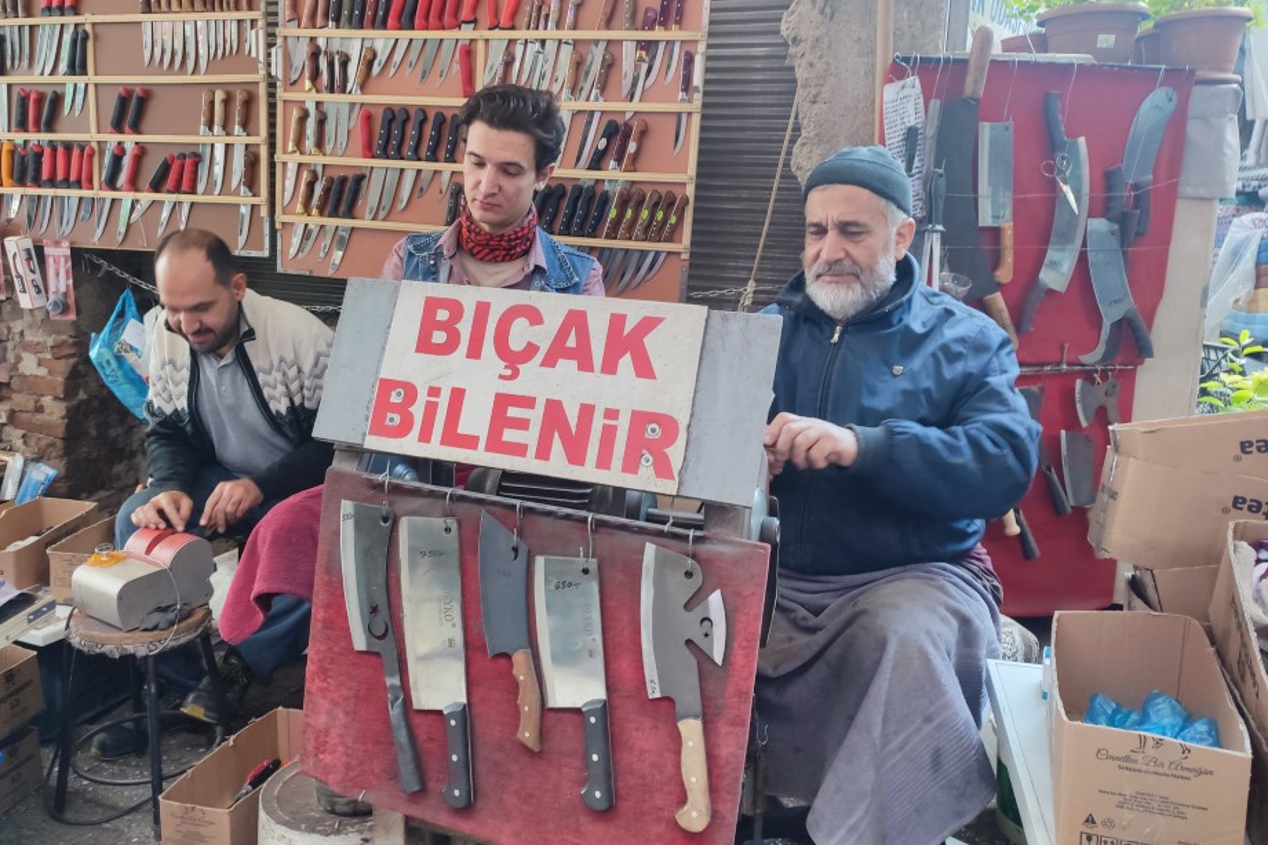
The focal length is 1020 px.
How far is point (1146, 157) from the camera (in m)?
2.15
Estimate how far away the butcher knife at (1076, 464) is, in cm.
231.3
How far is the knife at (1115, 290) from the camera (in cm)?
221.7
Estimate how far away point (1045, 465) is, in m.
2.26
